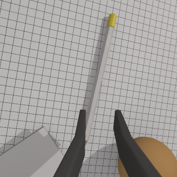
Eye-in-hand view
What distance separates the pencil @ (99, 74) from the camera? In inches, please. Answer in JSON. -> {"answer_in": 6.7}
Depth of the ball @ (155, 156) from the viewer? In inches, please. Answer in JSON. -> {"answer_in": 5.5}
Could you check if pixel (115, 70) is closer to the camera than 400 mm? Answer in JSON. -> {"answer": true}
